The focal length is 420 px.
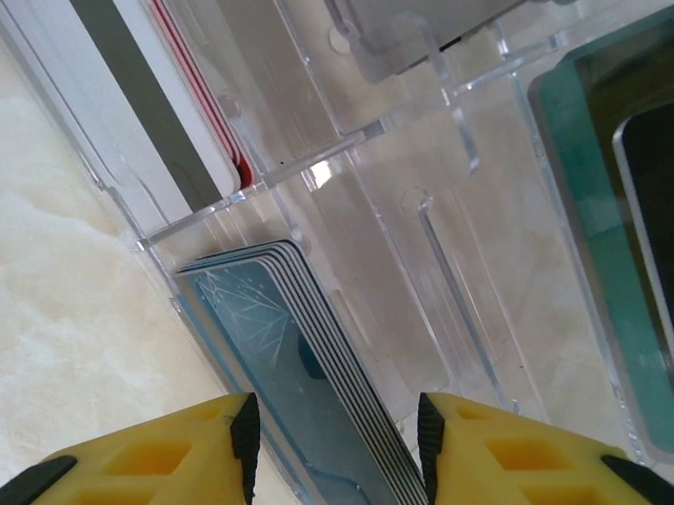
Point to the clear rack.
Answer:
(330,166)

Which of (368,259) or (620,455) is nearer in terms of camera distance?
(620,455)

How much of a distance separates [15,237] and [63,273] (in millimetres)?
14

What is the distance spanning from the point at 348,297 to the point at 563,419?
0.405 feet

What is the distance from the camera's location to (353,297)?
140 millimetres

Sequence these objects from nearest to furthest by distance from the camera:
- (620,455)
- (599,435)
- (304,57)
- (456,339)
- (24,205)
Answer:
(620,455), (24,205), (304,57), (456,339), (599,435)

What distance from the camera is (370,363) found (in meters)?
0.14

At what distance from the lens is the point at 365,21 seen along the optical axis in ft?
0.44

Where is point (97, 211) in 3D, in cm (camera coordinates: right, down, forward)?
(-6.4, -1.2, 10.9)

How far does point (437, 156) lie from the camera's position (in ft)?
0.48

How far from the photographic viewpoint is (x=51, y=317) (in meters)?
0.11

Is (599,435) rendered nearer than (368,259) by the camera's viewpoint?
No

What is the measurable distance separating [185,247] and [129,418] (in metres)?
0.05

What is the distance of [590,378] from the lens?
189 mm

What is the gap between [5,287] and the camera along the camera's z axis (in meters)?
0.10

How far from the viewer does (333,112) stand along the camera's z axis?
13.2cm

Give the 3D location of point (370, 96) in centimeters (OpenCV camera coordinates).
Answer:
(1.1, -5.3, 13.6)

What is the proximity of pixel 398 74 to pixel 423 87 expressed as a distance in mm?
11
